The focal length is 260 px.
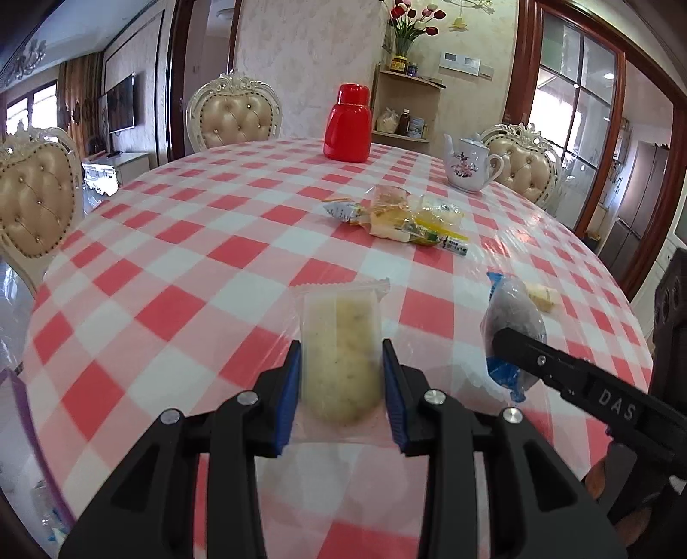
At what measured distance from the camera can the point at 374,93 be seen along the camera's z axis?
1.13m

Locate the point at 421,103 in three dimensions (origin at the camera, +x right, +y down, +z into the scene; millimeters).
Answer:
(458, -1055, 1252)

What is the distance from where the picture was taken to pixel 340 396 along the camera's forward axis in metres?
0.11

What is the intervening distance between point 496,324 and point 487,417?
9.2cm

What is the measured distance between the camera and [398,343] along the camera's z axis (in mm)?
217

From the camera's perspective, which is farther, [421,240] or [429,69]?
[429,69]

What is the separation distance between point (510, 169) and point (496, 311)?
4.737ft

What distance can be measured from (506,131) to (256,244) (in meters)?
1.55

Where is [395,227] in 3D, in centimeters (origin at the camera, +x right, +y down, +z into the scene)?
(6.9, -7.2, 33.6)

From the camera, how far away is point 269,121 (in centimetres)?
121.6

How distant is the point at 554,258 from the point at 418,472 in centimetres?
51.5

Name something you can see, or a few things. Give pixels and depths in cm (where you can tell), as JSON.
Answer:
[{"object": "clear-wrapped pale pastry", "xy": [341, 357]}, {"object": "worktop", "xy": [171, 267], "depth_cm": 25.5}]

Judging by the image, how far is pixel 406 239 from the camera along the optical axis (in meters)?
0.35

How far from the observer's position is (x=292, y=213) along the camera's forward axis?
0.39 metres

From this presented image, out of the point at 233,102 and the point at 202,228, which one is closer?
the point at 202,228

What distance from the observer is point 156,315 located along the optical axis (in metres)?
0.20

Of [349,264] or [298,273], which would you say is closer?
[298,273]

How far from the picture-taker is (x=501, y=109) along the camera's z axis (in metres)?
1.09
